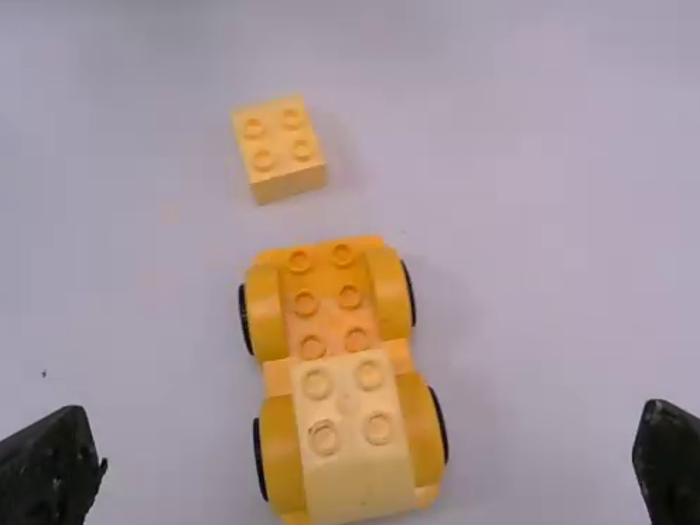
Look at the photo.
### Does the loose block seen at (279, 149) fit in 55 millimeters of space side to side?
yes

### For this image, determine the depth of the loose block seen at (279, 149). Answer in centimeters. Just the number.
22.5

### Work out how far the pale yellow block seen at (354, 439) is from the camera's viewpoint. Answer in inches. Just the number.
6.3

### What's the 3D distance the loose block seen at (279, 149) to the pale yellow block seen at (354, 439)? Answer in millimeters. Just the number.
118

